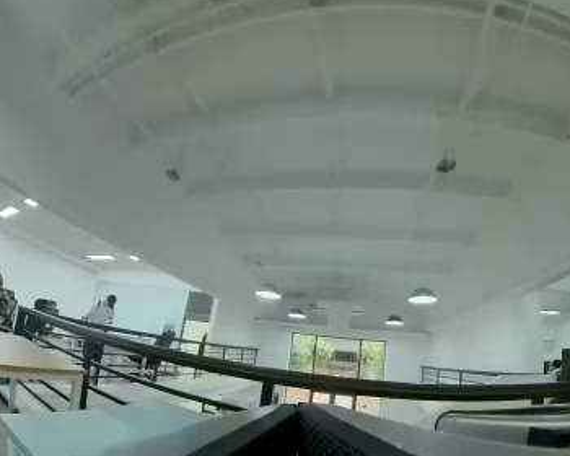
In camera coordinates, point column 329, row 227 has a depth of 4.97 meters.
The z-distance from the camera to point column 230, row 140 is 3.54 meters.
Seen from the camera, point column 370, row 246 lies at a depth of 5.08 meters.
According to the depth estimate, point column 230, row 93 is 2.85 meters from the camera.
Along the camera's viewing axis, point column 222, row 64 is 2.51 meters out.
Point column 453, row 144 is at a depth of 2.81 meters.
